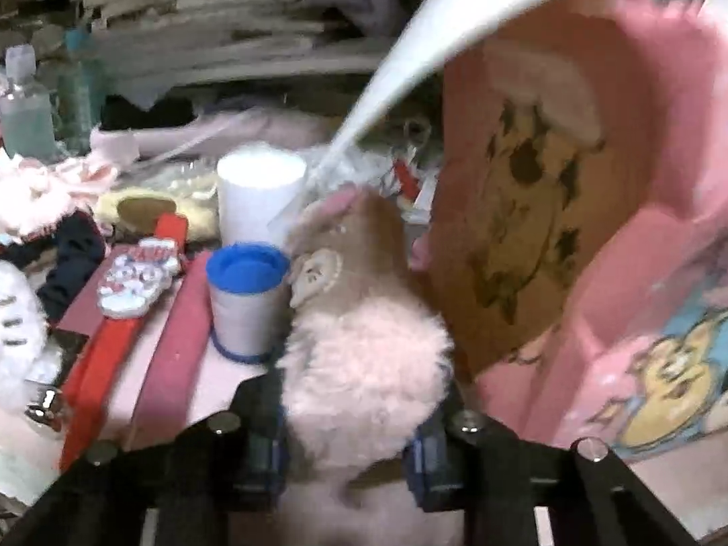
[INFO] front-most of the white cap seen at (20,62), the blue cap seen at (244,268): The blue cap.
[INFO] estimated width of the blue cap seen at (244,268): 1 inch.
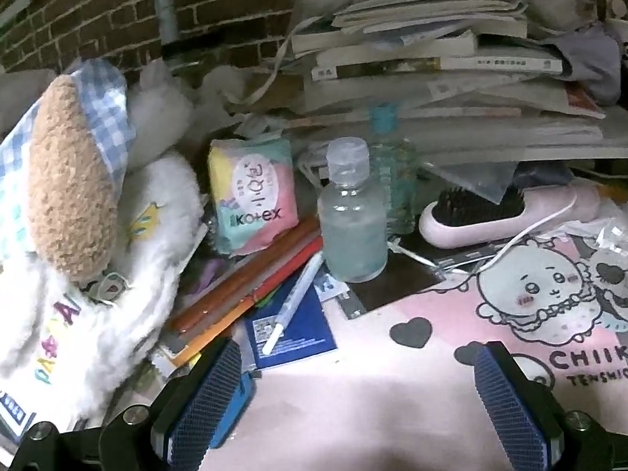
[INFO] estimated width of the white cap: 1 inch.
